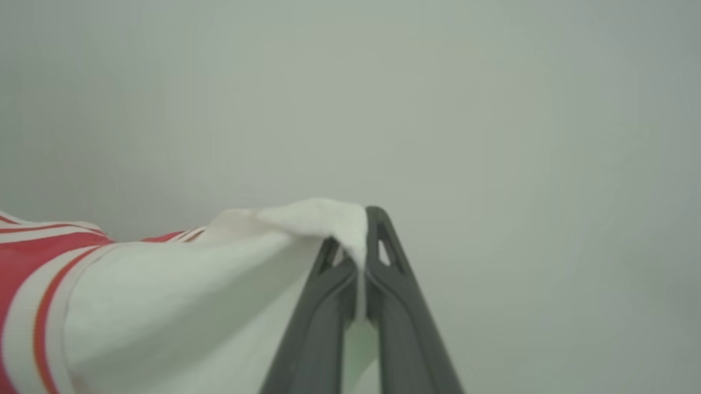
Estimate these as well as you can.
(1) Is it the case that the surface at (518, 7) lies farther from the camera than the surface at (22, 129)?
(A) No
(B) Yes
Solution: (A)
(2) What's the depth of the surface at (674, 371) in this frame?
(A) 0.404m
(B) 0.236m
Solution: (A)
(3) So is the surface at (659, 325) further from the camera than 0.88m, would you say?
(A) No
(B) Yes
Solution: (A)
